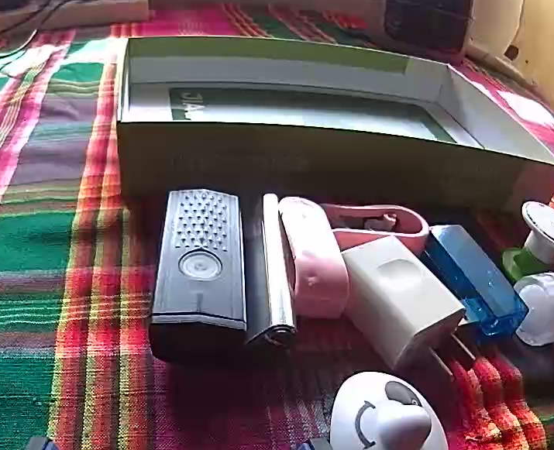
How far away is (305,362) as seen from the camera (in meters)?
0.15

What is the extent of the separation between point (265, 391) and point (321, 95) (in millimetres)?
244

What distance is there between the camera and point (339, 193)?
0.22m

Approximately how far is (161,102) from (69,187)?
10.3cm

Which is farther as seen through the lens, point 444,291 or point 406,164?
point 406,164

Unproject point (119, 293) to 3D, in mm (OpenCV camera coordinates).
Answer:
(-55, 23, 158)

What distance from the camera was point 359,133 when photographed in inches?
8.10

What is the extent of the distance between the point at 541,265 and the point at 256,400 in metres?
0.15

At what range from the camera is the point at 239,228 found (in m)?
0.16

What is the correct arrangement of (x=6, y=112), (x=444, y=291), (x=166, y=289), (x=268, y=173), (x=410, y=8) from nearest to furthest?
(x=166, y=289), (x=444, y=291), (x=268, y=173), (x=6, y=112), (x=410, y=8)

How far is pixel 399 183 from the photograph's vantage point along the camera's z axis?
0.745 ft

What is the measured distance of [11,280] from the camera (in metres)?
0.15

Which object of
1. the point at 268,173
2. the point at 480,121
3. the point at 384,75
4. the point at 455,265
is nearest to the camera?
the point at 455,265

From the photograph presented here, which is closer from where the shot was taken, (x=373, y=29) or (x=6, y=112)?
(x=6, y=112)

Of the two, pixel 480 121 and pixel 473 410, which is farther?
pixel 480 121

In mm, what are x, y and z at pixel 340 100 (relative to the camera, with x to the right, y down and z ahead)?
(47, -89, 332)

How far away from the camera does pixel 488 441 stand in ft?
0.43

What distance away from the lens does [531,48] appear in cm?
65.2

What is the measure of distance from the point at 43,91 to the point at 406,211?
9.60 inches

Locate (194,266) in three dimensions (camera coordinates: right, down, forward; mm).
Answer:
(-25, 13, 142)

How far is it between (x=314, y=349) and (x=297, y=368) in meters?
0.01

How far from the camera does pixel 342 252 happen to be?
0.18 m

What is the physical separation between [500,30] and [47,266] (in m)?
0.75
